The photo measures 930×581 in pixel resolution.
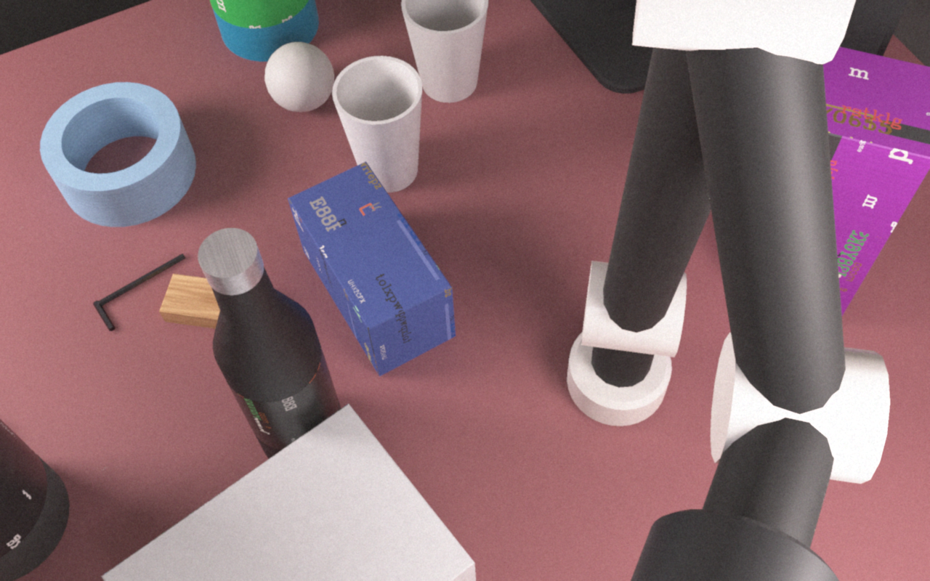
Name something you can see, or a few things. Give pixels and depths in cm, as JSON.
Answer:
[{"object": "box", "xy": [374, 267], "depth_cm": 69.6}, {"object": "hex key", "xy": [130, 287], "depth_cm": 77.3}]

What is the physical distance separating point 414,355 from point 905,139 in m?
0.353

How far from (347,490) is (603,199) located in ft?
1.077

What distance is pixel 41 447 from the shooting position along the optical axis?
712 mm

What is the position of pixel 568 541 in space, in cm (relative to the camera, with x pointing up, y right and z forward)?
(-16.5, 6.8, 66.8)

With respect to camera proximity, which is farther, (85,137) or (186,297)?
(85,137)

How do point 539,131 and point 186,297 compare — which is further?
point 539,131

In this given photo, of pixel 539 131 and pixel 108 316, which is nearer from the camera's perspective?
pixel 108 316

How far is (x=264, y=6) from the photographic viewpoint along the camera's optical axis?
0.838 meters

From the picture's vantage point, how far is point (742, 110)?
1.020 feet

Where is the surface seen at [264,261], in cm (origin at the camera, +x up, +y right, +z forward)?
(2.2, -15.5, 78.6)

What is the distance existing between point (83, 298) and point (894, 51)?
70.0 centimetres

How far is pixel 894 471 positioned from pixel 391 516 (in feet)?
1.125

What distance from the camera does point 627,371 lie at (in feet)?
2.178

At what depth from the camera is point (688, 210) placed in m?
0.432

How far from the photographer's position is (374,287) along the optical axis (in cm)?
68.7

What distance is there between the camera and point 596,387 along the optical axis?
68.5cm

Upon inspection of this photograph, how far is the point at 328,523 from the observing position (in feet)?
1.969
